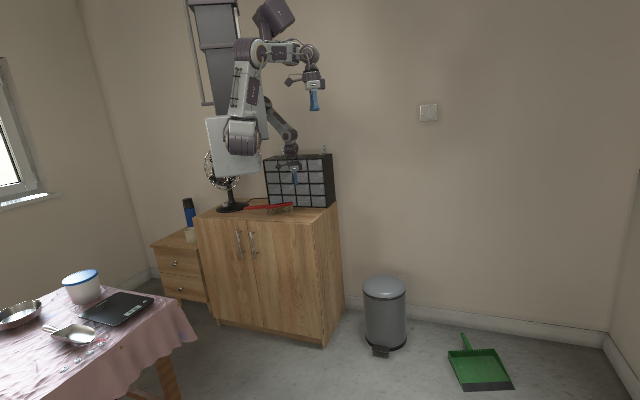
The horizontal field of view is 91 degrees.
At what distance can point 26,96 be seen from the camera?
2.055 metres

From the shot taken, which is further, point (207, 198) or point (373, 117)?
point (207, 198)

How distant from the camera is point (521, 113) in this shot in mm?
1525

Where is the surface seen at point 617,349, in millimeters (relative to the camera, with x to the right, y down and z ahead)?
(1465, 736, 1554)

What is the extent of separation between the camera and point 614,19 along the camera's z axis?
1310 millimetres

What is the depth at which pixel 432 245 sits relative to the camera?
1.880 metres

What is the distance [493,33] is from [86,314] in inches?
82.09

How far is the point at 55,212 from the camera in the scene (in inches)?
87.42

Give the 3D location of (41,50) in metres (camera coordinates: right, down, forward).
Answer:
(-1.874, -1.006, 2.125)

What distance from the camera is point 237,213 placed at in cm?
193.2

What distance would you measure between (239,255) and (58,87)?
5.890 ft

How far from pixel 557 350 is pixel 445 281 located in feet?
2.120

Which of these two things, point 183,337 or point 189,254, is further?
point 189,254

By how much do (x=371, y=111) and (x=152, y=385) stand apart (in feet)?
6.370

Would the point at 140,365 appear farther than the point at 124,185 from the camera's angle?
No

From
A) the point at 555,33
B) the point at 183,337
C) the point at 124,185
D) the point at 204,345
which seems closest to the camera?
the point at 183,337

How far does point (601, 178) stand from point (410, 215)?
2.948ft

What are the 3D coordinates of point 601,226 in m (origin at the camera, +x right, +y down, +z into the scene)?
(1.373, 0.129, 1.539)

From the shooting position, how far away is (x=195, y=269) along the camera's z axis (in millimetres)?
2140

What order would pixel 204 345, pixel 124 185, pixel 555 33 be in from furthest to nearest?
pixel 124 185 > pixel 204 345 > pixel 555 33

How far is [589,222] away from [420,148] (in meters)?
0.887

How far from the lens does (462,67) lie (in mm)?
1559

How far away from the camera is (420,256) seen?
1928 mm
